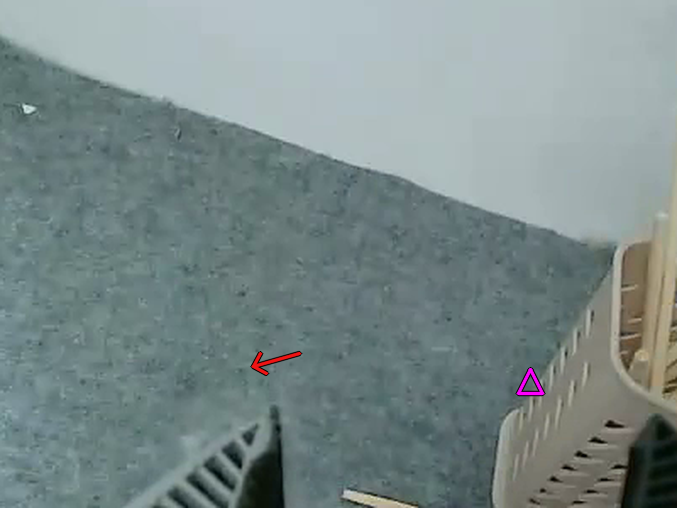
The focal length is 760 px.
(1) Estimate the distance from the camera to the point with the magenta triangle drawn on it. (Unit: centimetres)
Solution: 42.1
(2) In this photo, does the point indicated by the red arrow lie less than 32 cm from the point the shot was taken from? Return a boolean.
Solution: False
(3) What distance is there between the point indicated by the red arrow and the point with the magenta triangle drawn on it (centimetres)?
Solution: 15.4
